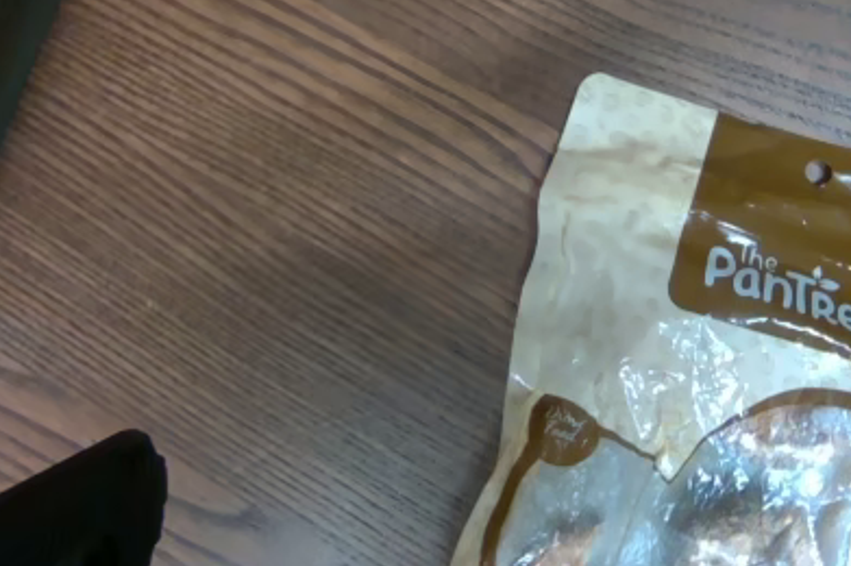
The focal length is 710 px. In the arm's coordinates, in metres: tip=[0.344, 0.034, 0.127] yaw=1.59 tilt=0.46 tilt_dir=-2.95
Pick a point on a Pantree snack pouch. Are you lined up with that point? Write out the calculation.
Pantree snack pouch: at (791, 308)
Where the gripper would land: (555, 334)
Gap right in the image ≈ 0.066 m
Gap up in the image ≈ 0.010 m
Image right, in the arm's axes = (cos(yaw), sin(yaw)) = (cos(1.59), sin(1.59)) = (-0.019, 1.000)
Image up, in the arm's axes = (-sin(yaw), cos(yaw)) = (-1.000, -0.019)
Move = gap right · image right + gap up · image up = 0.066 · (-0.019, 1.000) + 0.010 · (-1.000, -0.019) = (-0.011, 0.066) m
Goal = tip + move = (0.344, 0.034) + (-0.011, 0.066) = (0.333, 0.100) m
Distance to move = √((-0.011)² + 0.066²) = 0.067 m
Lined up (within 0.02 m)? 0.067 ≥ 0.02, so no
